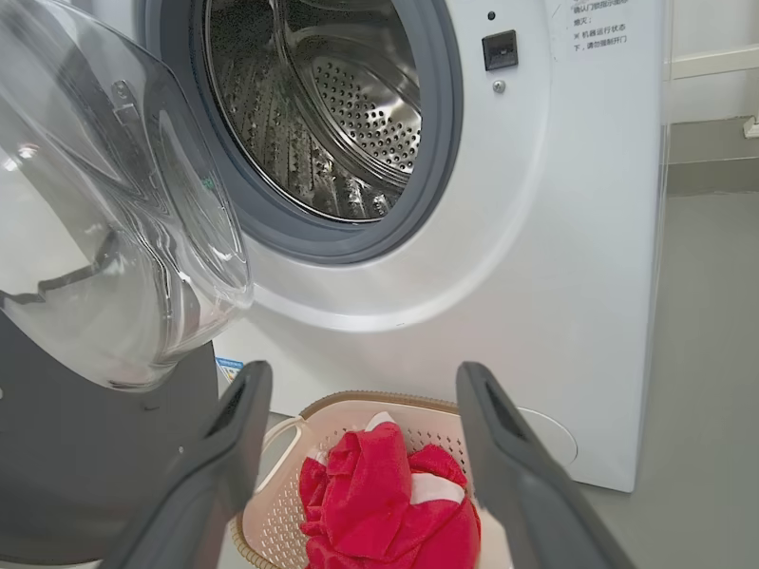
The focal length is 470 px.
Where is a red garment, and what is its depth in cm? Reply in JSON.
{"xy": [393, 521], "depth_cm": 44.9}
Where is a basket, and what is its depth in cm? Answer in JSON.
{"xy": [267, 536], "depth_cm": 49.6}
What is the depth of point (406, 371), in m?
0.55
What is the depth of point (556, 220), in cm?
35.5
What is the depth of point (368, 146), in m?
0.79
